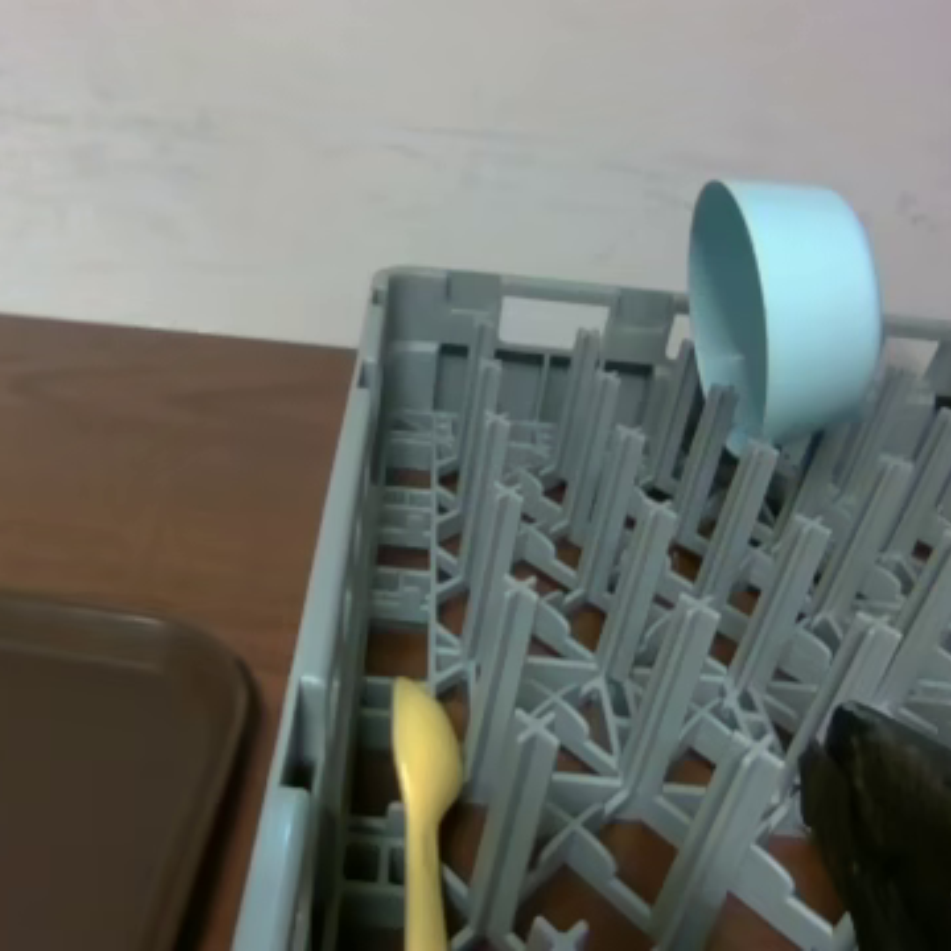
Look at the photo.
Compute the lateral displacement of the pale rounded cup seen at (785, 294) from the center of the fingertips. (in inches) Maybe 5.8 inches right.
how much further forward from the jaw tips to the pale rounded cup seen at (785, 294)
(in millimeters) I'd say 240 millimeters.
